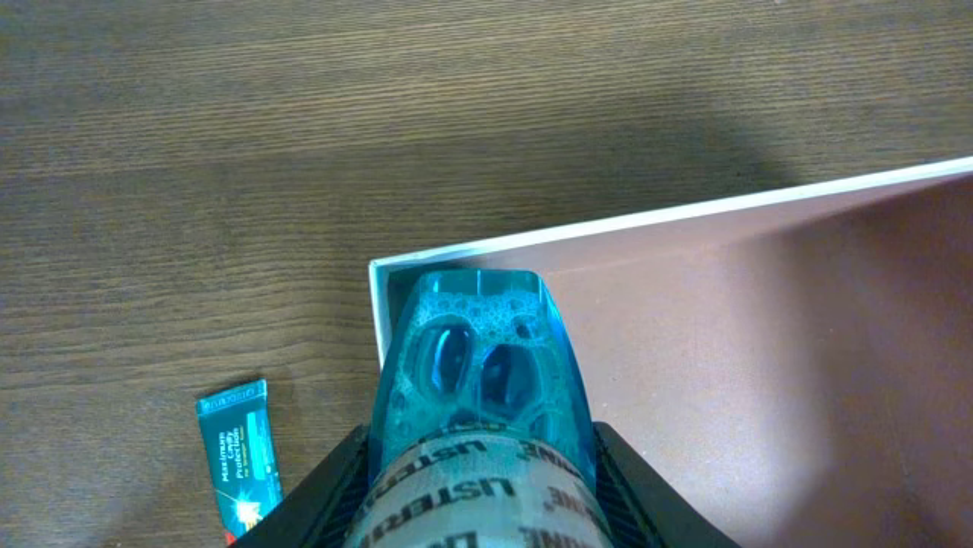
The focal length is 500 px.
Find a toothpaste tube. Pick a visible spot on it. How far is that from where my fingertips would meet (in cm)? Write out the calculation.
Where the fingertips would meet: pixel (482, 449), depth ~ 9.5 cm
Toothpaste tube: pixel (234, 423), depth ~ 21.0 cm
Ahead = object depth - fingertip depth = 21.0 - 9.5 = 11.5 cm
Right of the fingertips ~ -10.7 cm
Down from the fingertips ~ 3.0 cm
Distance = sqrt(ahead**2 + right**2 + down**2) = sqrt(11.5**2 + (-10.7)**2 + 3.0**2) = 16.0 cm
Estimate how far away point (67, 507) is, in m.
0.22
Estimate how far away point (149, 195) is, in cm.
23.6
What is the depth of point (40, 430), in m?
0.22
